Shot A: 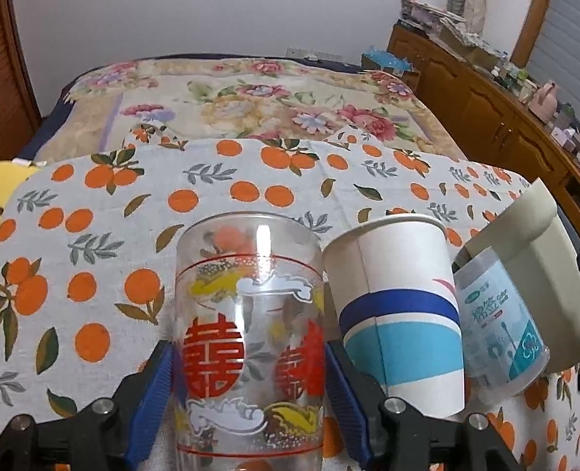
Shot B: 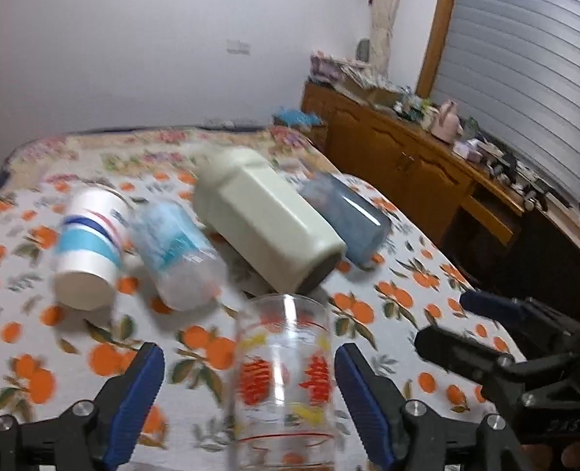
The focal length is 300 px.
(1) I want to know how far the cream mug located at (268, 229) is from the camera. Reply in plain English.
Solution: It's 23.3 centimeters away.
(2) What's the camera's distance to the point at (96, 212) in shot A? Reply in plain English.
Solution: It's 17.0 centimeters away.
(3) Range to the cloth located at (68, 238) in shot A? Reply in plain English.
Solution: Its depth is about 15.3 centimeters.
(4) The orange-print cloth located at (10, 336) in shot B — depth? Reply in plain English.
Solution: The orange-print cloth located at (10, 336) in shot B sits about 14.5 centimeters away.
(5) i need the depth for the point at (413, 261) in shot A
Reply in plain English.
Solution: Close to 11.7 centimeters.
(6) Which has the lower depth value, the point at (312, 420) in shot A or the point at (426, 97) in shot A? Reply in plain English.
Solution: The point at (312, 420) in shot A is in front.
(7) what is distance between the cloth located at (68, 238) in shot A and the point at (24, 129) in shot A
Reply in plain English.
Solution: Close to 92.5 centimeters.
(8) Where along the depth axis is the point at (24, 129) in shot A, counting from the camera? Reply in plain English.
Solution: Roughly 63.9 centimeters from the viewpoint.
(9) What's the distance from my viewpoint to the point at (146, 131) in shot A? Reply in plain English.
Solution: It's 54.6 centimeters away.
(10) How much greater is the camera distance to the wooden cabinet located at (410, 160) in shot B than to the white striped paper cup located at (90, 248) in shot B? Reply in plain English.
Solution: 132.5 centimeters more distance.
